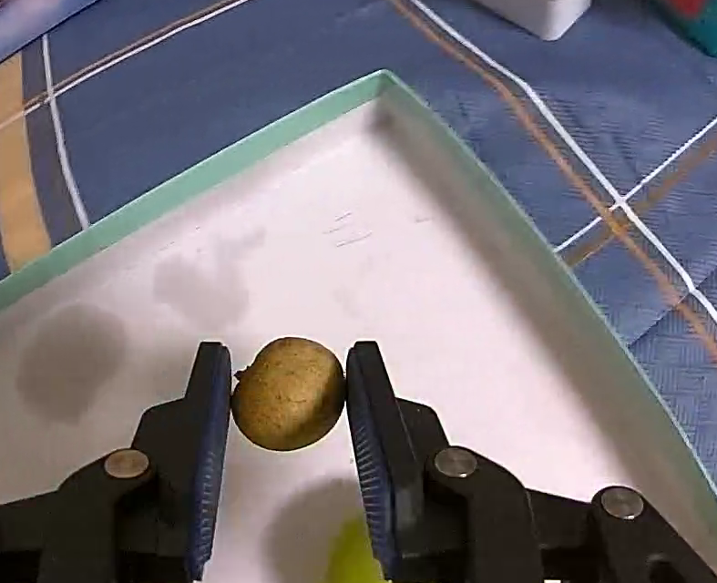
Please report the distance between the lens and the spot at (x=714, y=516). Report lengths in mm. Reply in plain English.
Maybe 143 mm.
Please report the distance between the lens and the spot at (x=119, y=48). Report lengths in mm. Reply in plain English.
Maybe 287 mm.
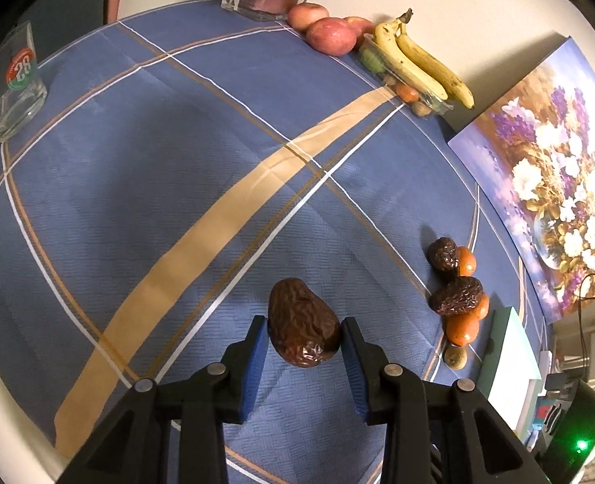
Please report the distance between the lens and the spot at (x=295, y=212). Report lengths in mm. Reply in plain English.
Maybe 188 mm.
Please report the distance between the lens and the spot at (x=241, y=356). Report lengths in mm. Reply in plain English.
Maybe 81 mm.
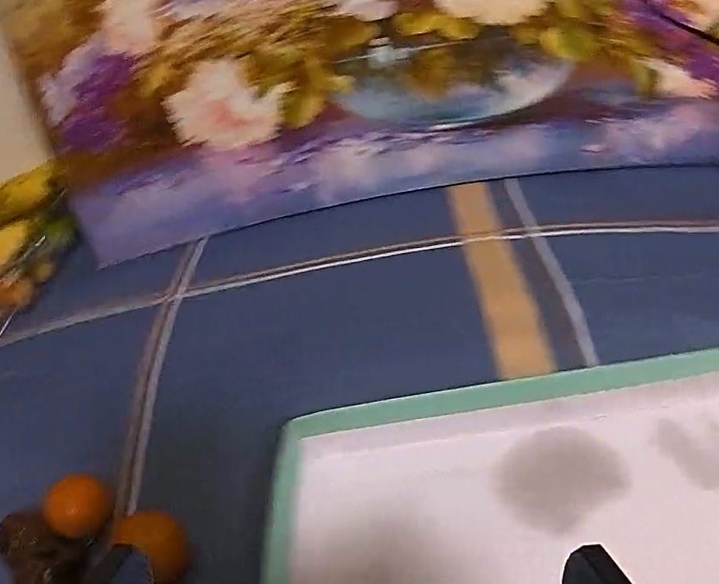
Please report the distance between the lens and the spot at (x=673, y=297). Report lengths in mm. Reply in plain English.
Maybe 265 mm.
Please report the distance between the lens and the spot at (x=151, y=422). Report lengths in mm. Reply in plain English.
Maybe 279 mm.
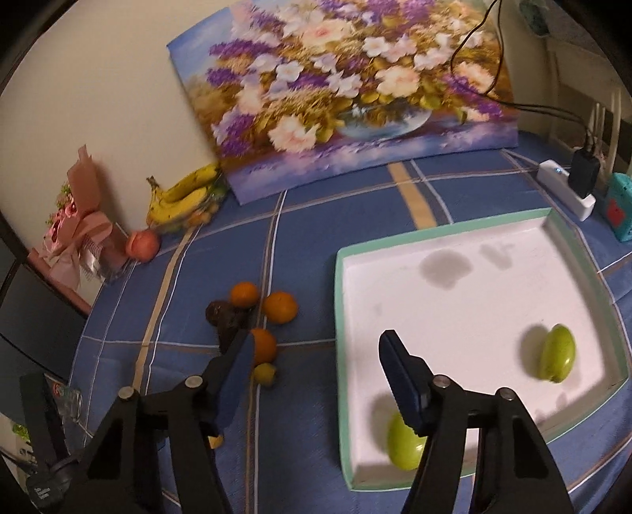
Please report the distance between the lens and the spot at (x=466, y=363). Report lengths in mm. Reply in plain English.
Maybe 172 mm.
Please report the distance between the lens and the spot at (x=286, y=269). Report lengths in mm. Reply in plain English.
Maybe 312 mm.
